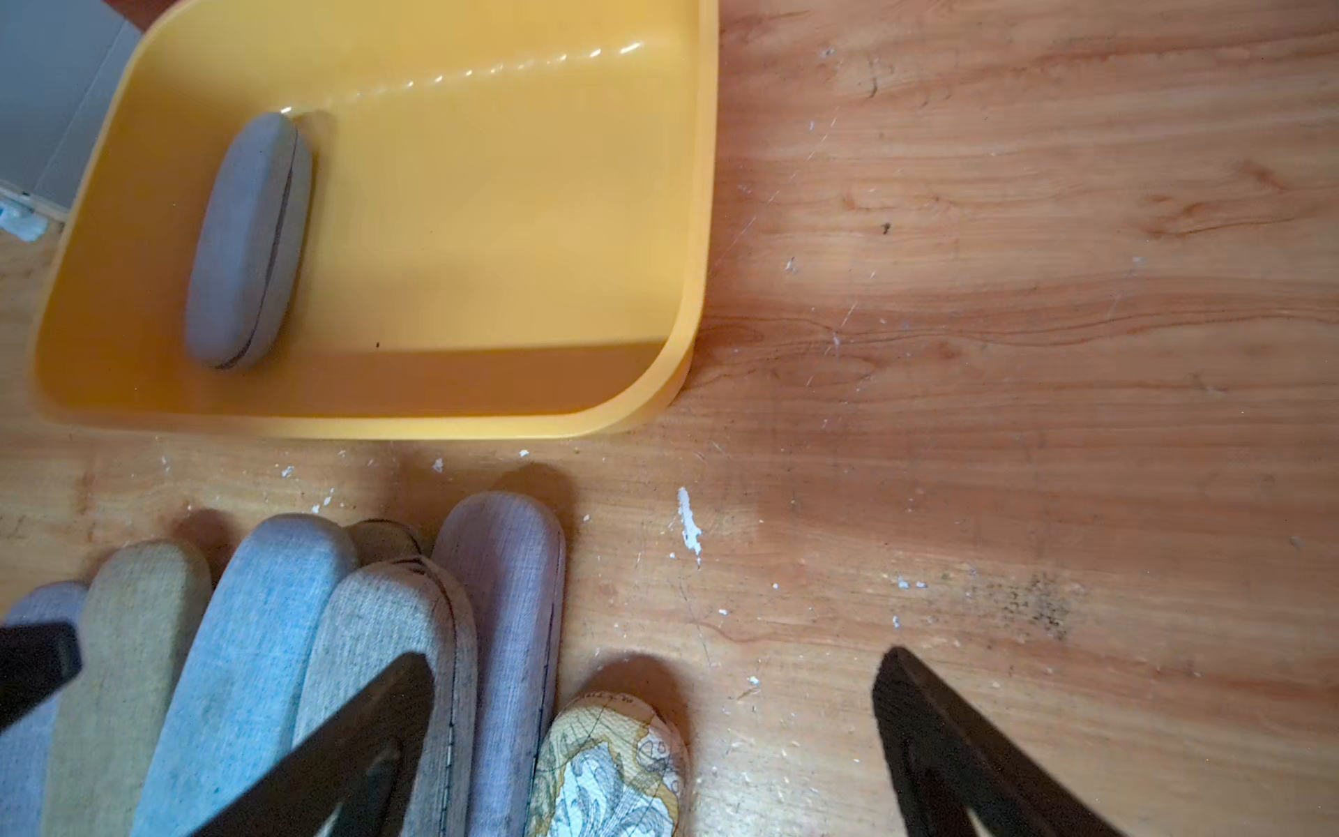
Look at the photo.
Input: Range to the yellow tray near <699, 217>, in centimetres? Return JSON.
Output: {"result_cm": 16.4}
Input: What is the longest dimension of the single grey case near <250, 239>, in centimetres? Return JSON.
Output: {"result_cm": 16.1}
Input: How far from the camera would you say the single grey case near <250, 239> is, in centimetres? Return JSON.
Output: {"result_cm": 27.8}
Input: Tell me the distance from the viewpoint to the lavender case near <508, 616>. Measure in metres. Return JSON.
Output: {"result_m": 0.195}
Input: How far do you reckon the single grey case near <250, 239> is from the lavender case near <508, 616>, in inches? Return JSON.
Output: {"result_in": 10.4}
